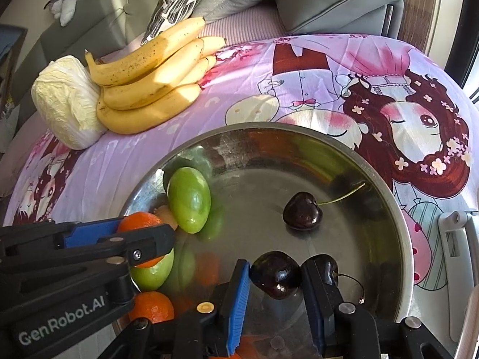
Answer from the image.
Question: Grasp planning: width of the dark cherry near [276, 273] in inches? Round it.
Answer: Close to 1 in.

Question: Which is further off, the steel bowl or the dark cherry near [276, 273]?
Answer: the steel bowl

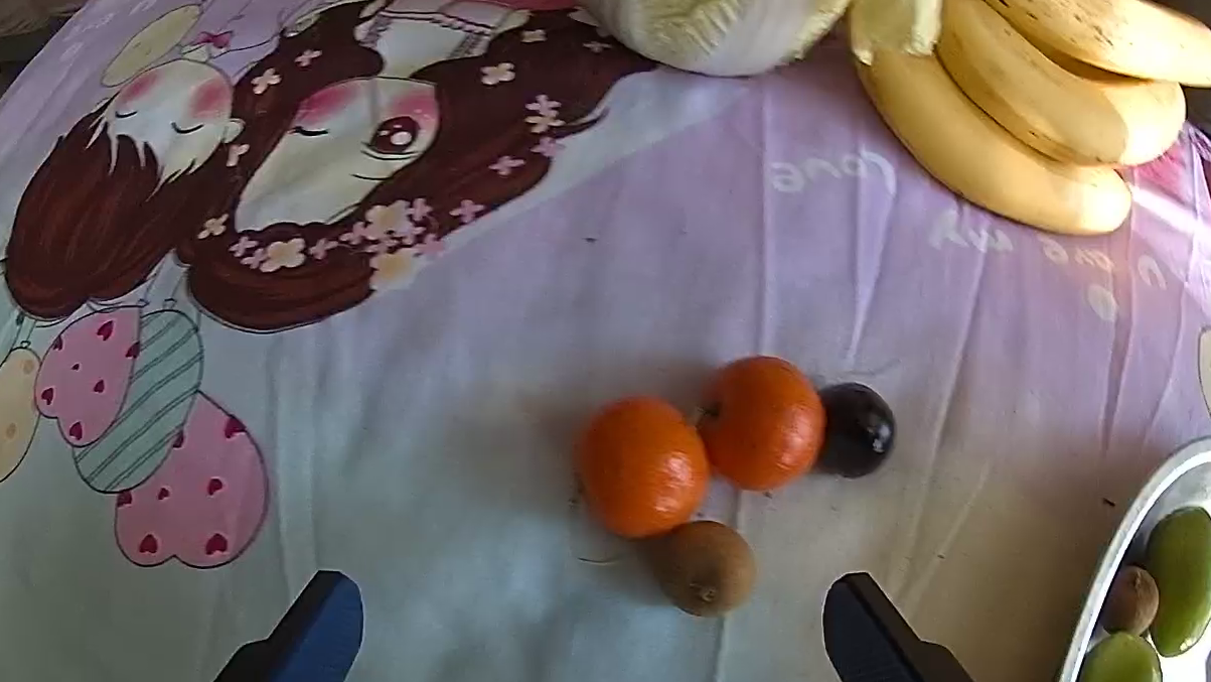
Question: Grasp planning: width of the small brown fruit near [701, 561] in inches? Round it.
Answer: Close to 1 in.

